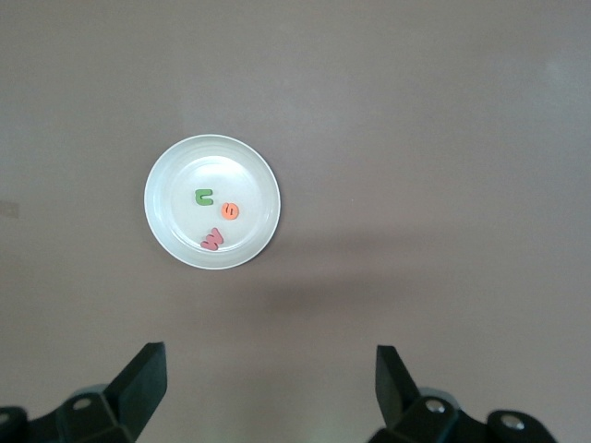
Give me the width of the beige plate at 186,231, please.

The beige plate at 186,231: about 0.200 m.

